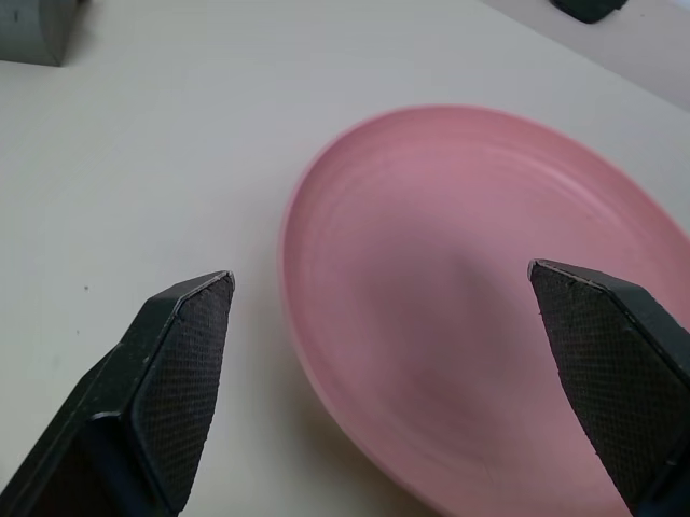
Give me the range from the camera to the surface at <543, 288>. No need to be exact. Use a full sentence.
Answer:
The z-distance from the camera to the surface at <543, 288> is 98 mm.
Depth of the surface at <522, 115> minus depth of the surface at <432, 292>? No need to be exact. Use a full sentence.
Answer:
Along the optical axis, the surface at <522, 115> is offset behind the surface at <432, 292> by 94 mm.
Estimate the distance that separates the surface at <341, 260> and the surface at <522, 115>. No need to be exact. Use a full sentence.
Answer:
Between the surface at <341, 260> and the surface at <522, 115>, the distance is 179 mm.
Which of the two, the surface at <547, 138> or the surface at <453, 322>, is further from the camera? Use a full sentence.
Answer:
Comparing how far the surface at <547, 138> and the surface at <453, 322> are from the camera, the farther is the surface at <547, 138>.
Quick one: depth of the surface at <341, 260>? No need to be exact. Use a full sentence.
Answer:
The scene depth at the surface at <341, 260> is 176 mm.
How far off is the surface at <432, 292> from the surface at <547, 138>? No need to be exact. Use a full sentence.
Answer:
Measured point to point, the surface at <547, 138> and the surface at <432, 292> are 114 mm apart.
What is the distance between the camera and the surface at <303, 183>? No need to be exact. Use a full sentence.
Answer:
From the look of it, the surface at <303, 183> is 168 mm from the camera.
